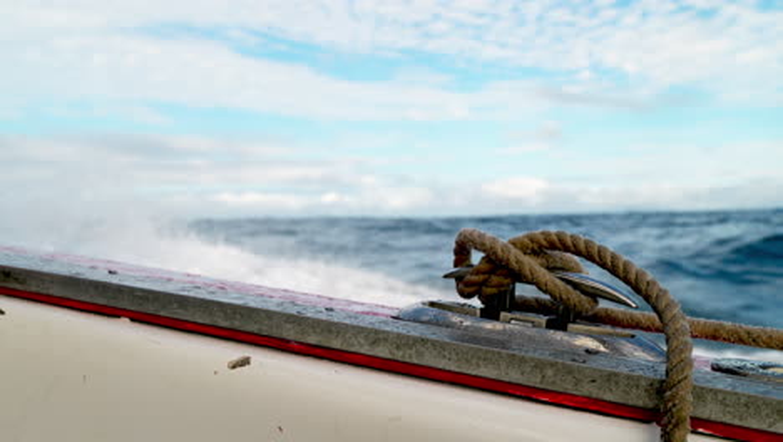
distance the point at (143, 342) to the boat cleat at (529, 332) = 0.413m
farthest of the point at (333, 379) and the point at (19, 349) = The point at (19, 349)
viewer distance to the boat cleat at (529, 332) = 1.012m
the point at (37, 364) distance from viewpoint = 1.120m
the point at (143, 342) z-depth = 1.072m
